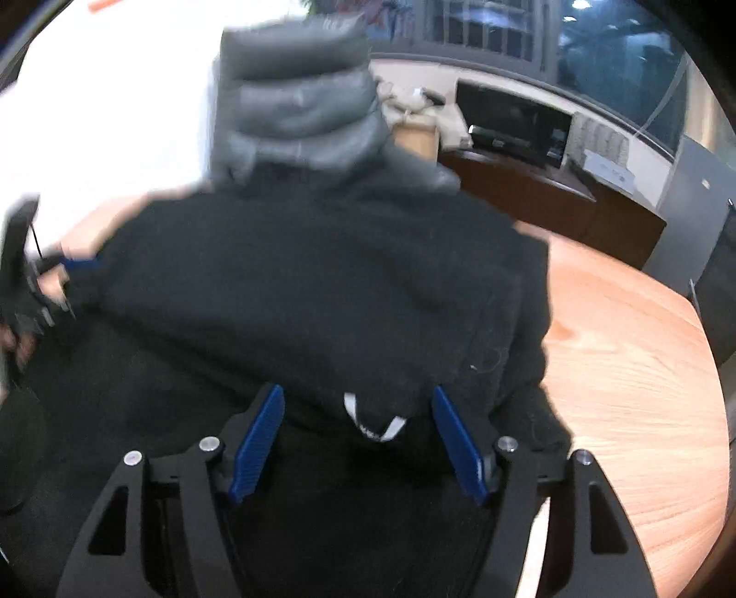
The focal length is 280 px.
* **depth at the surface at <122, 215>:** 397 millimetres.
* **depth of the surface at <198, 524>:** 44 millimetres.
* **the surface at <135, 278> distance to camera:** 188 millimetres.
* **the surface at <596, 329> camera range:** 191 millimetres.
